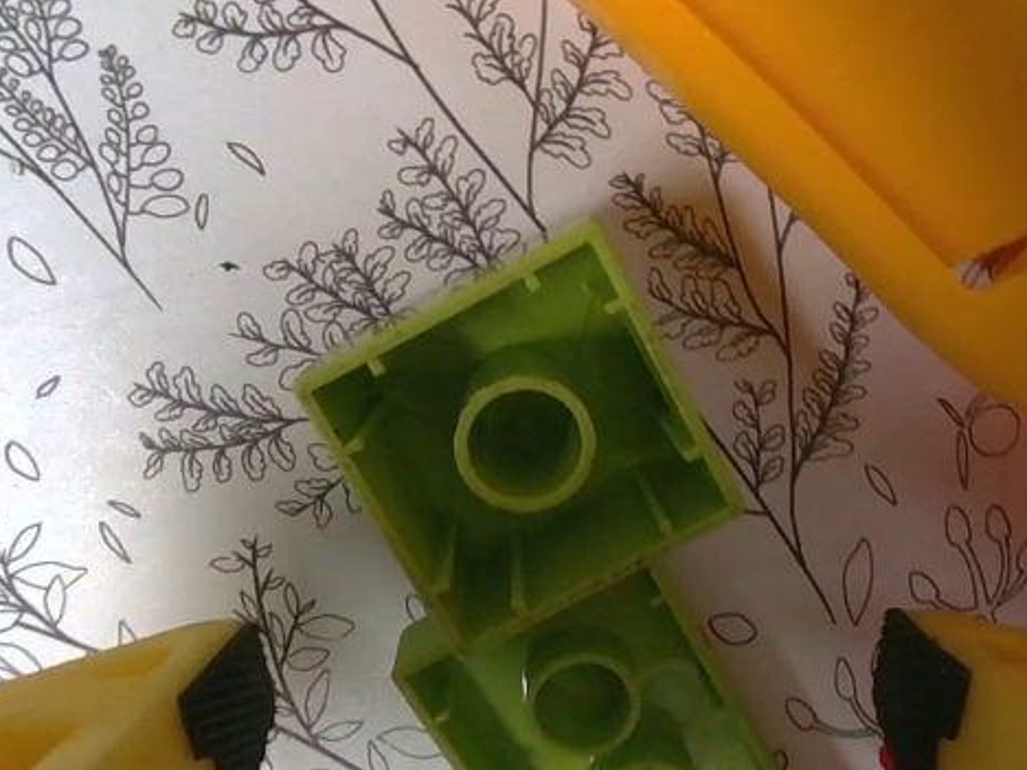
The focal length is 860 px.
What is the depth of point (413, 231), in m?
0.098
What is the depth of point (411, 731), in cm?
10.9
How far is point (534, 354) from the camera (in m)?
0.087
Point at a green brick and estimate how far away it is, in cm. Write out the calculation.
Pixel: (518, 435)
Opposite edges: (378, 520), (670, 363)
Size in pixels = √((670 - 378)² + (520 - 363)²) = 332 px
Actual size ≈ 3.1 cm
Depth = focal length × actual size / size in pixels = 860 × 3.1 / 332 = 8.0 cm
